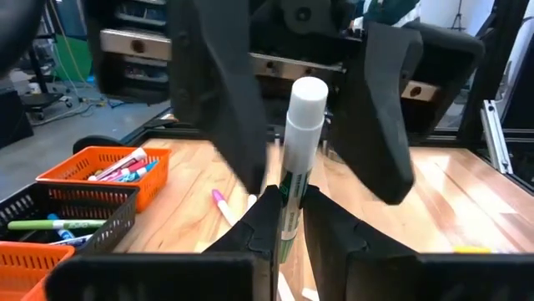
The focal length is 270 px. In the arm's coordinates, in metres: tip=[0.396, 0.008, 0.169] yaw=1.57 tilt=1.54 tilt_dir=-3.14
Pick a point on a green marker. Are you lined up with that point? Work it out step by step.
Green marker: at (300, 150)
Going straight down, the gripper lands at: (294, 203)
Gap right in the picture: about 0.001 m
Gap up in the picture: about -0.012 m (measured parallel to the ground, though from here the point appears above the landing spot)
Picture right, in the arm's axes = (cos(yaw), sin(yaw)) = (cos(1.57), sin(1.57)) = (0.001, 1.000)
Picture up, in the arm's axes = (-sin(yaw), cos(yaw)) = (-1.000, 0.001)
Move = gap right * picture right + gap up * picture up = 0.001 * (0.001, 1.000) + (-0.012) * (-1.000, 0.001) = (0.012, 0.001) m
Goal = tip + move = (0.396, 0.008) + (0.012, 0.001) = (0.408, 0.009) m
Length of the move = sqrt(0.012^2 + 0.001^2) = 0.012 m
Lined up (within 0.02 m)? 0.012 < 0.02, so yes
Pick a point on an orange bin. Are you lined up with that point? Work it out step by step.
Orange bin: at (112, 171)
Going straight down, the gripper lands at: (294, 203)
Gap right in the picture: about -0.263 m
Gap up in the picture: about 0.285 m
Picture right, in the arm's axes = (cos(yaw), sin(yaw)) = (cos(1.57), sin(1.57)) = (0.001, 1.000)
Picture up, in the arm's axes = (-sin(yaw), cos(yaw)) = (-1.000, 0.001)
Move = gap right * picture right + gap up * picture up = -0.263 * (0.001, 1.000) + 0.285 * (-1.000, 0.001) = (-0.285, -0.263) m
Goal = tip + move = (0.396, 0.008) + (-0.285, -0.263) = (0.111, -0.255) m
Length of the move = sqrt((-0.285)^2 + (-0.263)^2) = 0.388 m
Lined up (within 0.02 m)? 0.388 >= 0.02, so no
